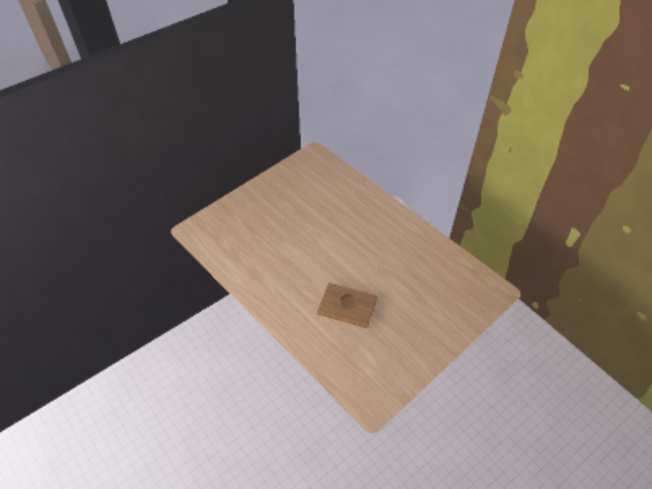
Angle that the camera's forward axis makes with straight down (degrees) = 39
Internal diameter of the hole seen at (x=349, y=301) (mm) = 32
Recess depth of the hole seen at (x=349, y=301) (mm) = 9
